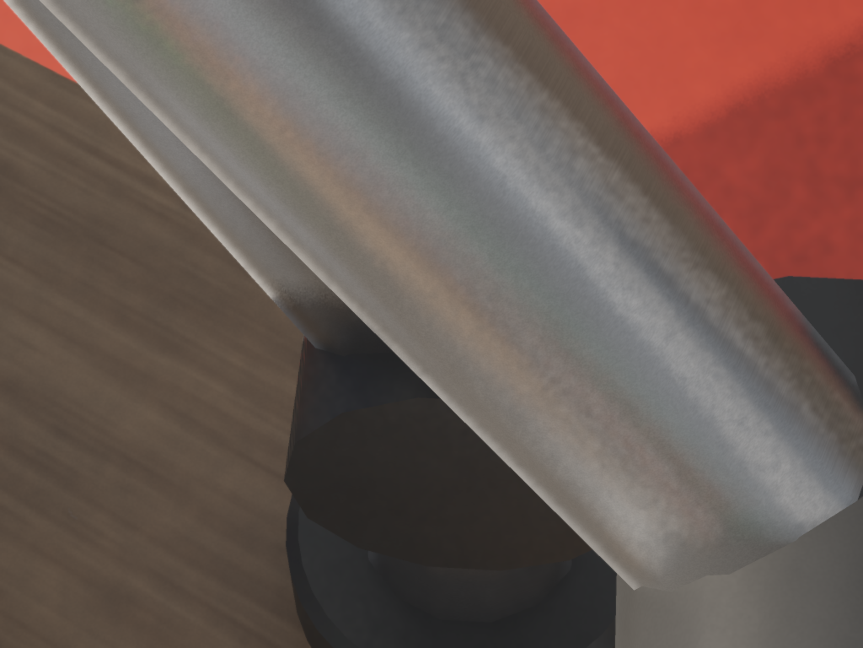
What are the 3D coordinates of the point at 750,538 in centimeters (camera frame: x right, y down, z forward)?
(6.3, 4.2, 35.8)

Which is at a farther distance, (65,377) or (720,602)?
(65,377)

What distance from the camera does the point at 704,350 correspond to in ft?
1.121

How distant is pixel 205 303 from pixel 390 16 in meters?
0.342

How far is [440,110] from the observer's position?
31.0 cm

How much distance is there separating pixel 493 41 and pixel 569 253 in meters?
0.040

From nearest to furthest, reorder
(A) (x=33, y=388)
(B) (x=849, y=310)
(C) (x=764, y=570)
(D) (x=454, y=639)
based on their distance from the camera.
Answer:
1. (C) (x=764, y=570)
2. (B) (x=849, y=310)
3. (D) (x=454, y=639)
4. (A) (x=33, y=388)

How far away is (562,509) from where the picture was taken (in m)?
0.369

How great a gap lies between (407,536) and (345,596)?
85 mm

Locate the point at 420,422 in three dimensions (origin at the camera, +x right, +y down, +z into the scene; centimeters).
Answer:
(-0.2, 2.2, 40.8)

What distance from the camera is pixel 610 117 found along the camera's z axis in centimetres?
33.5

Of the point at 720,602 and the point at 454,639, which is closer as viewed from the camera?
the point at 720,602

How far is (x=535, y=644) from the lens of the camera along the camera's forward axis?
52.5 centimetres

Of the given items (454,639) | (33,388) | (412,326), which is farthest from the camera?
(33,388)

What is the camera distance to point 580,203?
325mm

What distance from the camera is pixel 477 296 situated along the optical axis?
0.326 meters

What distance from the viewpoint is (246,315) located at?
631mm

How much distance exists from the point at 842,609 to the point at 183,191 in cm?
15.7

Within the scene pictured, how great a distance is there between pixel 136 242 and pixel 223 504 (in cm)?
11.1

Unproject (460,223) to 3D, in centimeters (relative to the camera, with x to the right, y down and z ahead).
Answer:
(0.5, -1.8, 31.8)

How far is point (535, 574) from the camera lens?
0.514 m
